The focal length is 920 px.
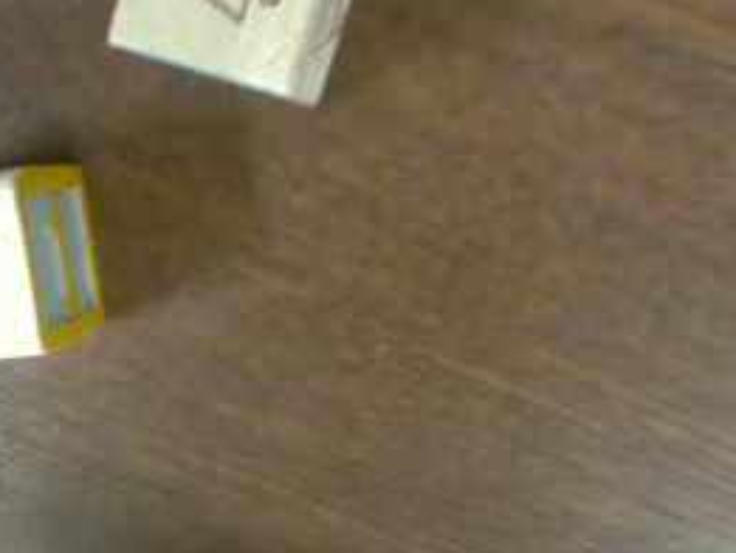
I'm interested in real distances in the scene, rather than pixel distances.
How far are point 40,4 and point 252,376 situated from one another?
0.260 ft

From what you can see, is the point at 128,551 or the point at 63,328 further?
the point at 128,551

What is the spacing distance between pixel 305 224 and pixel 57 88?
5.3 centimetres

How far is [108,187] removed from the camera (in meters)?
0.17

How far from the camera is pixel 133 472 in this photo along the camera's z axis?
17.4 cm

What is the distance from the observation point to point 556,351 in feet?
0.54

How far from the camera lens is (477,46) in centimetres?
15.9

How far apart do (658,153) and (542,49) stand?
26 mm

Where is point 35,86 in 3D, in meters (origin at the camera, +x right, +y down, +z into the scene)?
(-0.062, -0.036, 0.165)

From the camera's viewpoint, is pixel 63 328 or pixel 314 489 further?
pixel 314 489

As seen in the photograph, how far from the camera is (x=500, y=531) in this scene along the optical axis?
0.17m

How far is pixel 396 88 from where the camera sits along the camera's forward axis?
0.16 m

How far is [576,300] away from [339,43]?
0.197ft

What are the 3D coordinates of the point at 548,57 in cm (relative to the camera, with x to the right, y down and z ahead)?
(2.9, -3.6, 15.8)

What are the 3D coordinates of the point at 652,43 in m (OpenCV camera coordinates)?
(0.045, -0.037, 0.157)

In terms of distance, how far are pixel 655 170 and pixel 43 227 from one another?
10.1 cm

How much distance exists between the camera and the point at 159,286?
0.17 metres

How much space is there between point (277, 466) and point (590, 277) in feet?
0.21

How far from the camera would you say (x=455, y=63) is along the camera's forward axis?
159 millimetres

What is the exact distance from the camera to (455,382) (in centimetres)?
16.7

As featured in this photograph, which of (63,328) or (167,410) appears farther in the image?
(167,410)
